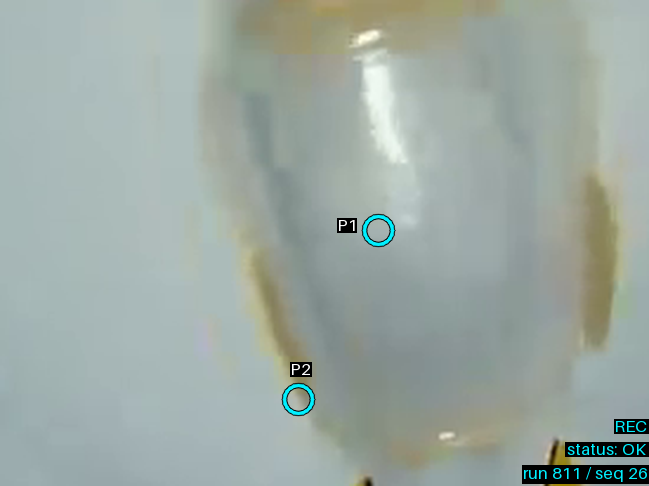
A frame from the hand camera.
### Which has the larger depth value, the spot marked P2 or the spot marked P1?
the spot marked P2

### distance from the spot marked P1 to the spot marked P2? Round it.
0.13 m

